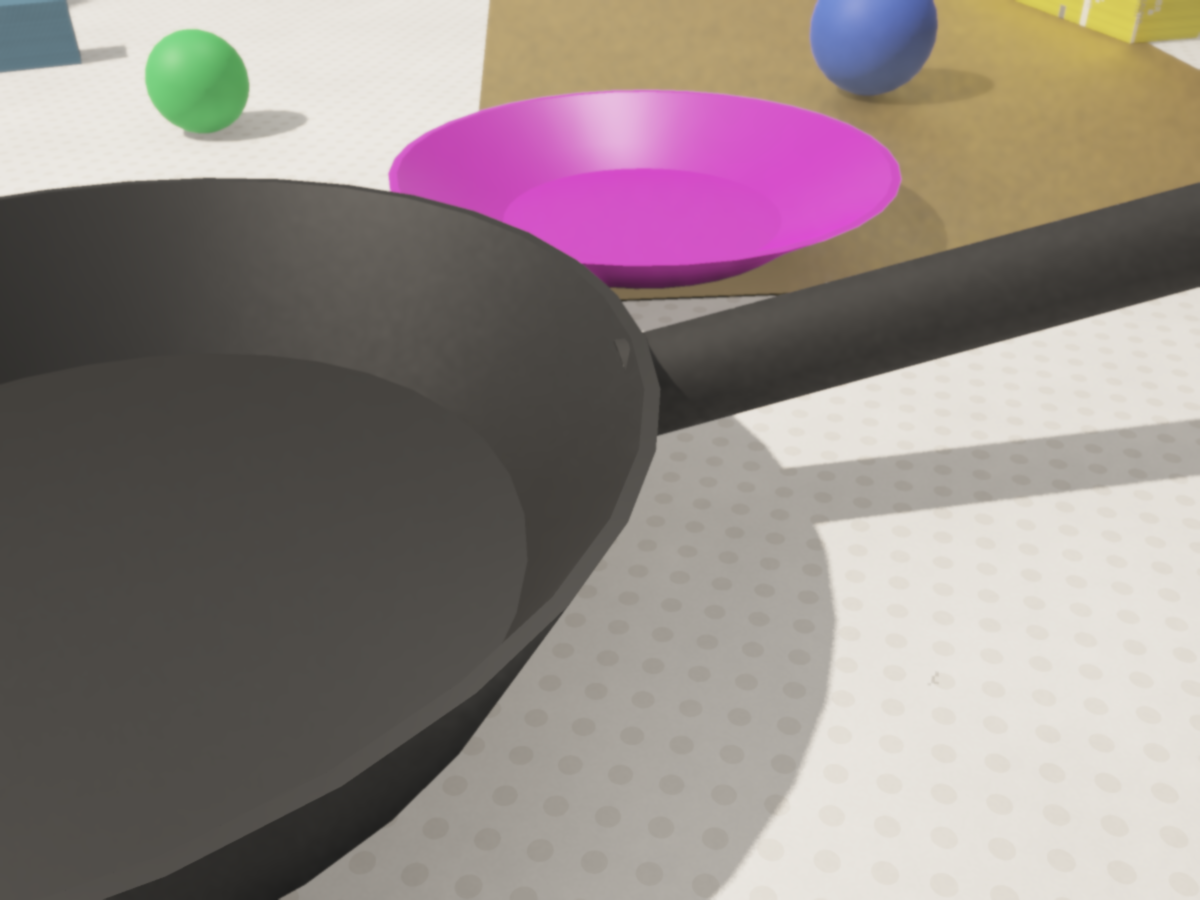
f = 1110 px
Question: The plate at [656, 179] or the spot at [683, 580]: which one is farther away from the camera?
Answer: The plate at [656, 179]

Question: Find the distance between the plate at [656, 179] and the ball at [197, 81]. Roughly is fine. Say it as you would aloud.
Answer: Twenty centimetres

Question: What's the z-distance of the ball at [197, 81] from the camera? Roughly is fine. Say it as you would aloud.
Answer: Forty-six centimetres

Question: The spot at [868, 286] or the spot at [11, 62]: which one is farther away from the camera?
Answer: The spot at [11, 62]

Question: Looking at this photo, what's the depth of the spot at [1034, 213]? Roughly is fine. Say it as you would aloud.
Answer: Thirty-nine centimetres

